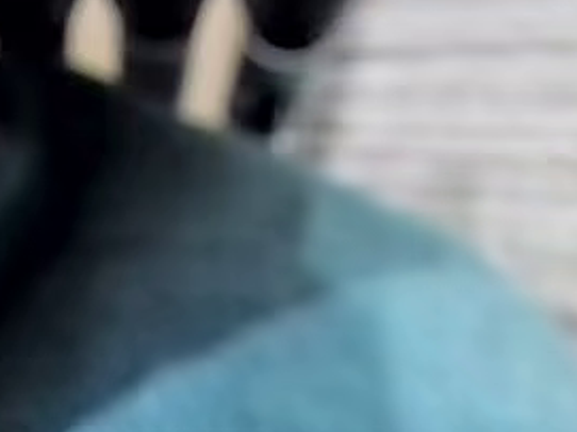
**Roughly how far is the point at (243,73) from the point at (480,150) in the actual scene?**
Around 21.0 centimetres.

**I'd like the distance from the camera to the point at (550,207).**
29.9 centimetres.

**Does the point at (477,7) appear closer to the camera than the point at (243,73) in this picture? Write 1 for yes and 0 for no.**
0

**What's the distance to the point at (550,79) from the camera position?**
Its depth is about 32.0 centimetres.

